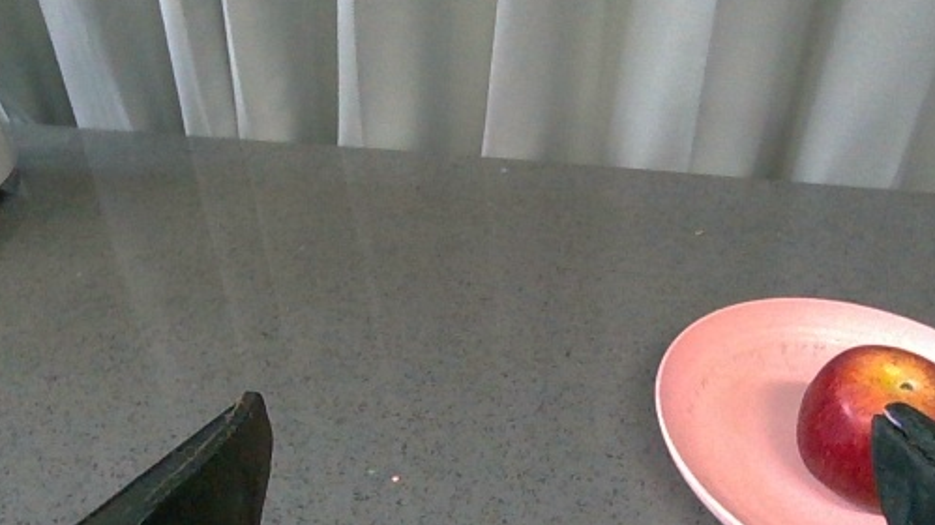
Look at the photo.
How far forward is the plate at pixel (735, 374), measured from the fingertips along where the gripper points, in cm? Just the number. 29.8
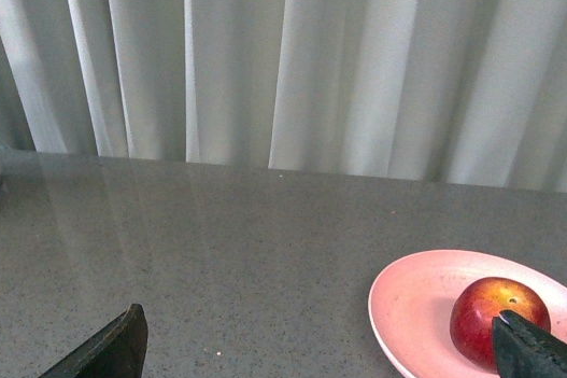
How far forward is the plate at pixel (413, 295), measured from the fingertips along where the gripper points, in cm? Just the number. 29.5
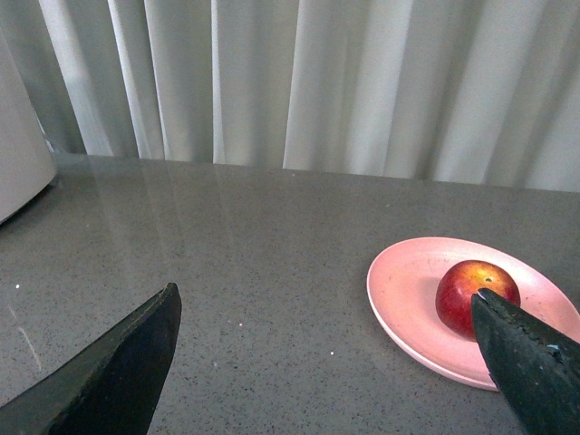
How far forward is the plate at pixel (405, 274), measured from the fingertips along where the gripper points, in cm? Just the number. 29.7
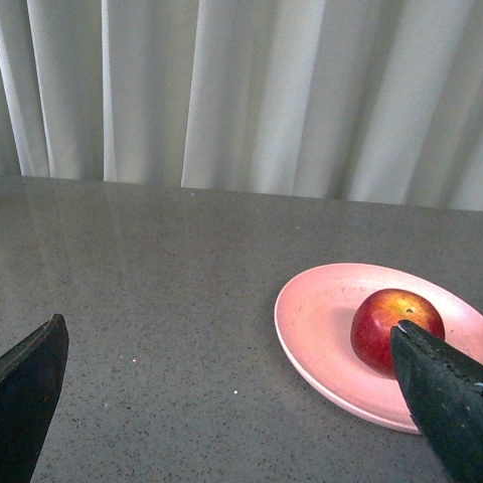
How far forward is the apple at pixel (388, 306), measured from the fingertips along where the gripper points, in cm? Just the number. 21.4
